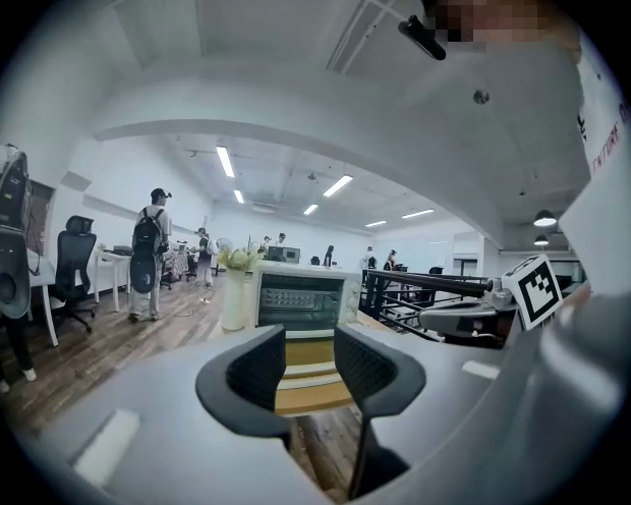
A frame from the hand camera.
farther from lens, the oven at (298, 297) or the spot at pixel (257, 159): The spot at pixel (257, 159).
